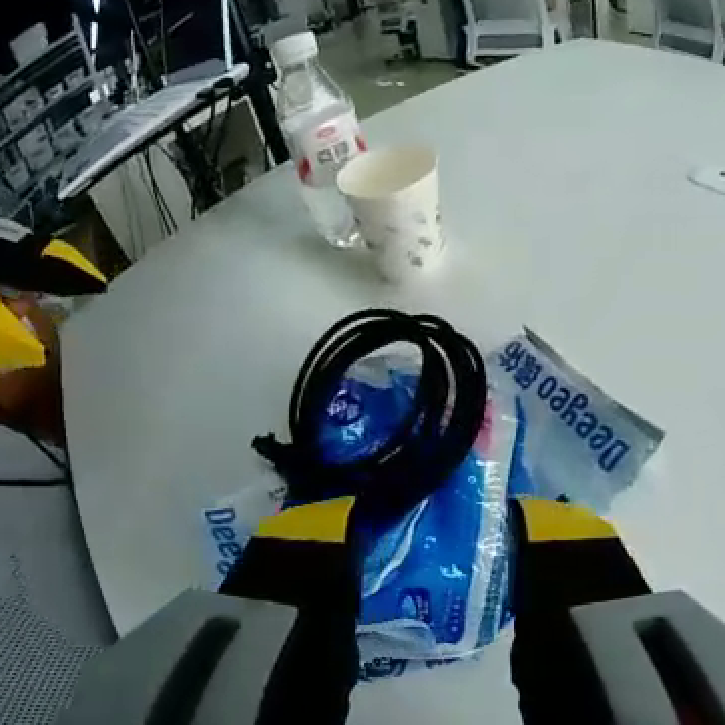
What gripper opening do I need for the cup seen at (400, 213) (millimetres)? Digits only.
=> 50
Estimate the distance between the camera and the bottle seen at (316, 113). I need it in millimetres. Digits only.
=> 268
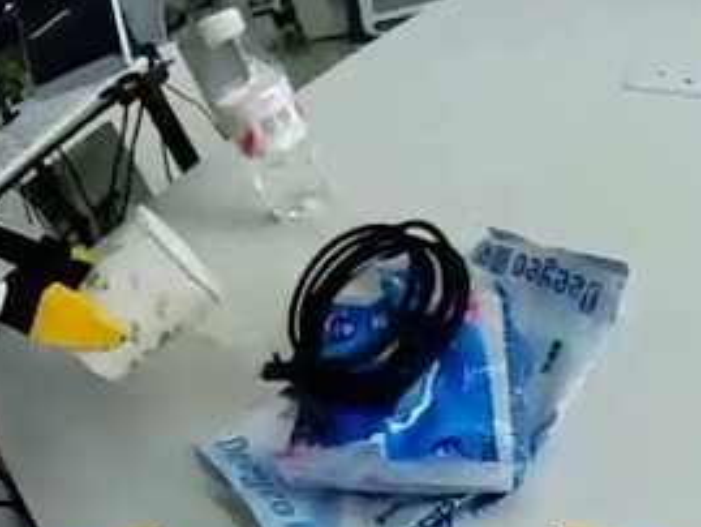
What gripper opening do I need for the bottle seen at (254, 108) (millimetres)? Digits only.
=> 64
Estimate the distance between the camera and the bottle seen at (254, 108). I need it in millimetres. Digits only.
=> 388
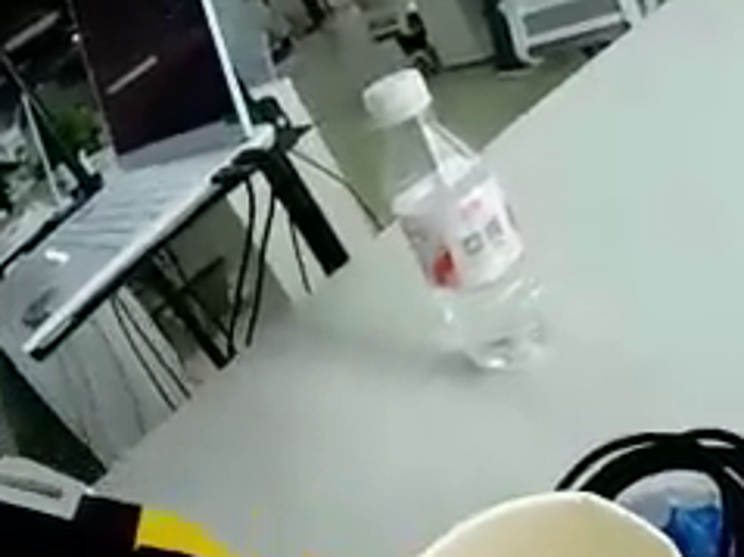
Estimate the distance between the camera and the bottle seen at (449, 210). I need it in millimetres. Digits only.
=> 322
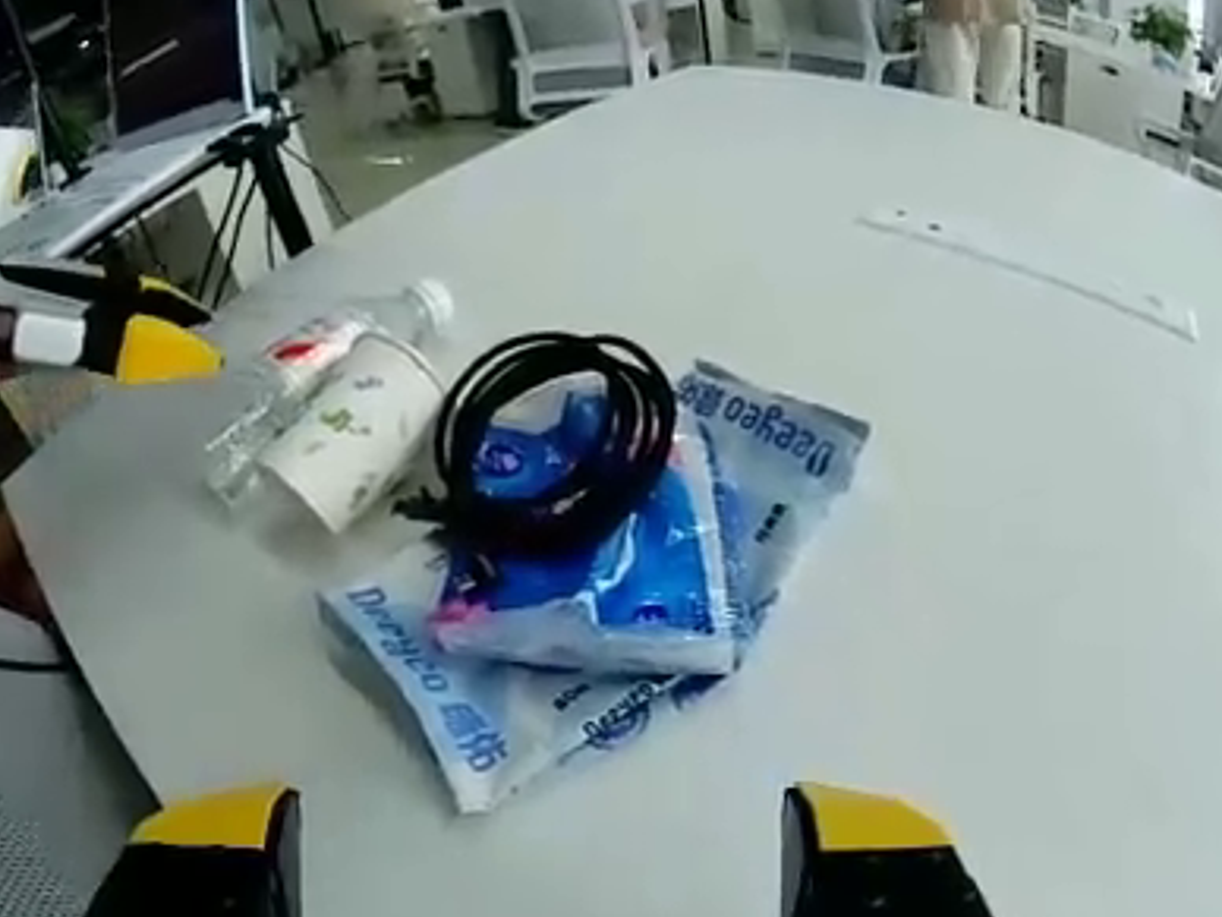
Estimate the distance between the camera and the blue packet seen at (496, 723). I need it in millimetres. Digits only.
=> 212
